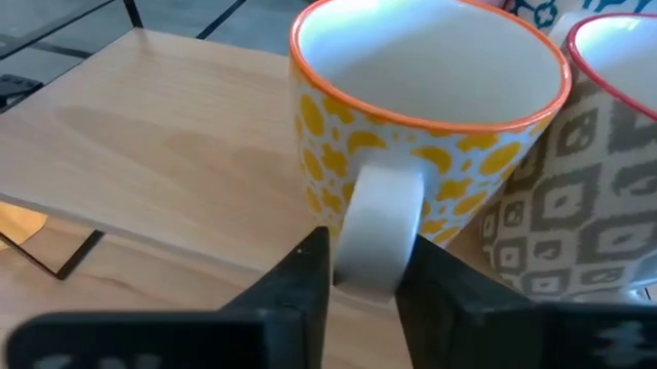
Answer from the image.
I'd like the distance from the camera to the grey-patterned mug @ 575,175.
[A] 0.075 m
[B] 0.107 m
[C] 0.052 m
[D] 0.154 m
[B] 0.107 m
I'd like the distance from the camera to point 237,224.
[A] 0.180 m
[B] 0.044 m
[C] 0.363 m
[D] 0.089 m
[A] 0.180 m
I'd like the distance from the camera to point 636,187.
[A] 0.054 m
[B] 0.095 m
[B] 0.095 m
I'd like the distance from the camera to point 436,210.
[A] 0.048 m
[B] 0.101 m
[B] 0.101 m
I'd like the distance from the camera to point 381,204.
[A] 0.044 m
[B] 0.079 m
[B] 0.079 m
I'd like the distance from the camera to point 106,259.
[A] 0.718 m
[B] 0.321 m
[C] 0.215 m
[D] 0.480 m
[B] 0.321 m
